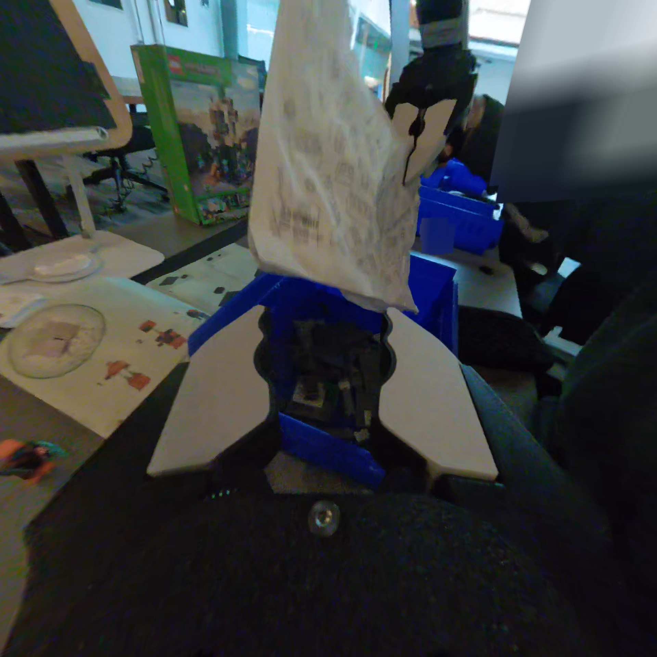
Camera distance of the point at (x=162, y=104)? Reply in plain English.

In this image, the depth of the point at (x=162, y=104) is roughly 458 mm.

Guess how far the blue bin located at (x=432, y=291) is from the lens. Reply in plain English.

From the viewpoint of this photo, the blue bin located at (x=432, y=291) is 411 mm away.

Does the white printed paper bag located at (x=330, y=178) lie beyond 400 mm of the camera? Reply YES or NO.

NO

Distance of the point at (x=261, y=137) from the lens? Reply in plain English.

The distance from the camera to the point at (x=261, y=137) is 153 mm.

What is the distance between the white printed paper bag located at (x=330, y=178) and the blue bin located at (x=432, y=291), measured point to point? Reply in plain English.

From the white printed paper bag located at (x=330, y=178) to the blue bin located at (x=432, y=291) it is 273 mm.

